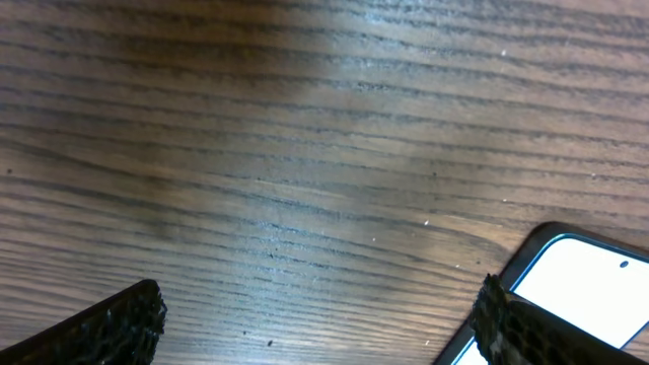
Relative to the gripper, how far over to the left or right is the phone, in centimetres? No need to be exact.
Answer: 10 cm to the right
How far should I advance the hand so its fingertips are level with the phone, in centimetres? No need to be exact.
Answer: 3 cm
